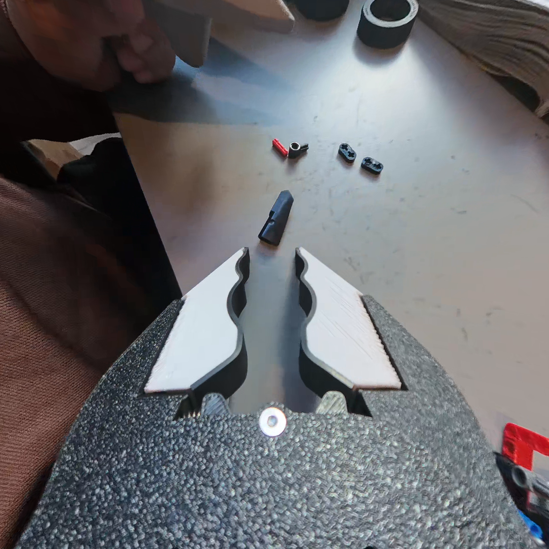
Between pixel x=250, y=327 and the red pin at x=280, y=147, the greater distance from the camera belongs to the red pin at x=280, y=147.
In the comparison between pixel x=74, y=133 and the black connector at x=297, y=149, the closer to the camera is the black connector at x=297, y=149.
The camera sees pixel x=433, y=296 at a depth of 0.142 m.
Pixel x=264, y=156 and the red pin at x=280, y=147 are 0.013 m apart.
